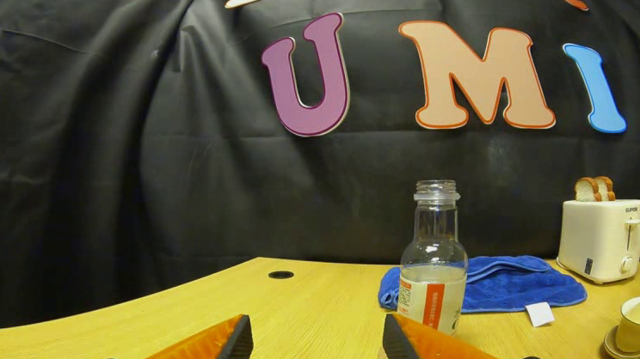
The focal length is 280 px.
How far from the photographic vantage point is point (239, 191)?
27.17 inches

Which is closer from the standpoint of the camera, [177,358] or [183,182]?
[177,358]

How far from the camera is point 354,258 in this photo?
24.08 inches

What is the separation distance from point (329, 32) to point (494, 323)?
27.82 inches

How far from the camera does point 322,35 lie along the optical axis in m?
0.586

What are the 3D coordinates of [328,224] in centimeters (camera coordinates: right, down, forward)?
(1.9, 11.8, 62.5)

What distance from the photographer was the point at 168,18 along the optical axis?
26.11 inches

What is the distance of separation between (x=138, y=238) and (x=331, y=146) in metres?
0.617

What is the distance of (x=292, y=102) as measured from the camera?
63.2 cm

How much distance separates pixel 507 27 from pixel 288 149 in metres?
0.679

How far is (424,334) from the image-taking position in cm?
11.0

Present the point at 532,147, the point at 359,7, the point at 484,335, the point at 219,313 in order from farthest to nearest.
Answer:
the point at 359,7, the point at 532,147, the point at 219,313, the point at 484,335

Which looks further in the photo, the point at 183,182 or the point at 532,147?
the point at 183,182

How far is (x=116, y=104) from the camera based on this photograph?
1.875ft

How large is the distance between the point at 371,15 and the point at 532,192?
1.990 ft

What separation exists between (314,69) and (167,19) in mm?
582

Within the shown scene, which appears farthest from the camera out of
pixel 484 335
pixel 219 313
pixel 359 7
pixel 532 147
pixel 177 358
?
pixel 359 7

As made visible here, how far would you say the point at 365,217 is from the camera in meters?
0.597

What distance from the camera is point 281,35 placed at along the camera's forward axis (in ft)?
2.153

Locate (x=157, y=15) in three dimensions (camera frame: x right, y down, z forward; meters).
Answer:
(-0.511, -0.614, 0.618)

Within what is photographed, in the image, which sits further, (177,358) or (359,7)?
(359,7)

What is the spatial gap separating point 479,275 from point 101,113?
0.920m

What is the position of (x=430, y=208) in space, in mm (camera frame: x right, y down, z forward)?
(94, 26, 218)
